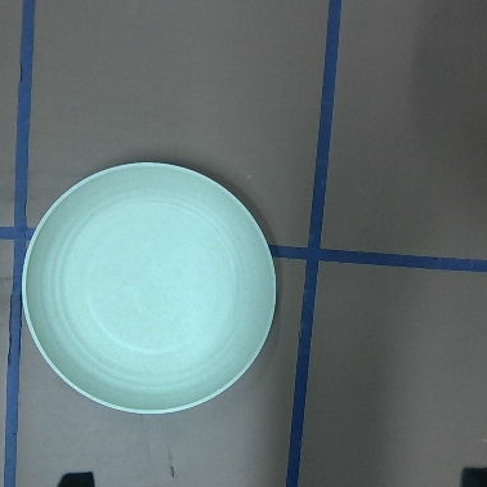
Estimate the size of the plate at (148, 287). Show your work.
Physical size ~ 19.9 cm
Edges: (22, 287), (275, 287)
Size in pixels = 275 - 22 = 253 px
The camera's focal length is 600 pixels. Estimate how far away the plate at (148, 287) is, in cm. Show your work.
Distance from the camera = focal length * physical size / size in pixels = 600 * 19.9 / 253 = 47.2 cm
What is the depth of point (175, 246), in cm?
48.9
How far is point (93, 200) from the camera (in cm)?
47.7
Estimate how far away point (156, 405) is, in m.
0.483
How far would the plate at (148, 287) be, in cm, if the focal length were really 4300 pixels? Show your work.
Distance from the camera = focal length * physical size / size in pixels = 4300 * 19.9 / 253 = 338.2 cm
